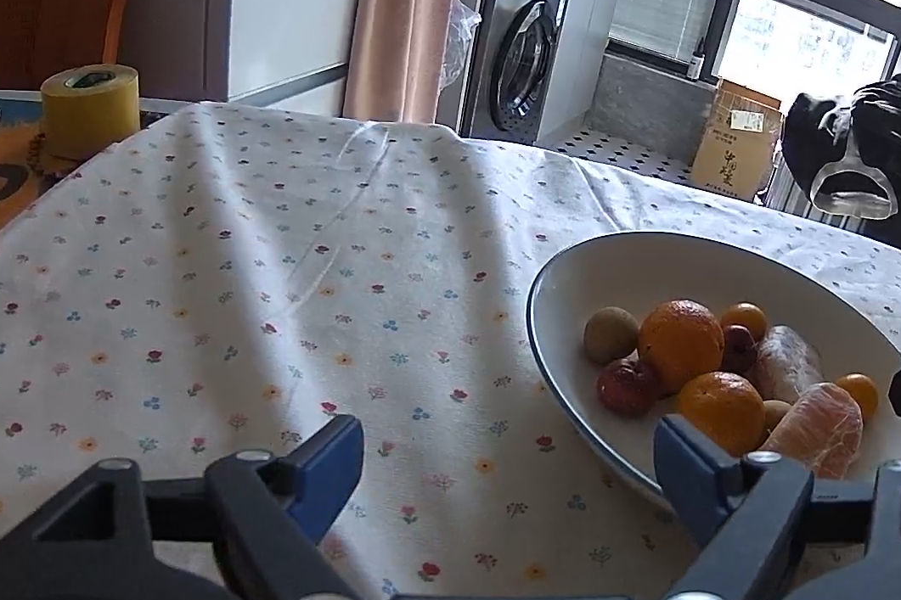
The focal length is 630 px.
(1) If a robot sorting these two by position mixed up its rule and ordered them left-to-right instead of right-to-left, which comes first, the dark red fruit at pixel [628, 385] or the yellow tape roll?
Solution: the yellow tape roll
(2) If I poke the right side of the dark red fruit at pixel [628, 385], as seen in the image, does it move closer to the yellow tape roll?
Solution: yes
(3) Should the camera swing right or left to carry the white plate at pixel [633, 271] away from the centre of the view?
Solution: left
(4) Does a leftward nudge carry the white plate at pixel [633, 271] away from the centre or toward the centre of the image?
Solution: toward the centre
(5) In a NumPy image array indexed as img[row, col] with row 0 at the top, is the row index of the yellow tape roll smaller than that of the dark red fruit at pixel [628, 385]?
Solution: yes
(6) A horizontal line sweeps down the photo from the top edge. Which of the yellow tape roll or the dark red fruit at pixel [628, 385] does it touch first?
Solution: the yellow tape roll
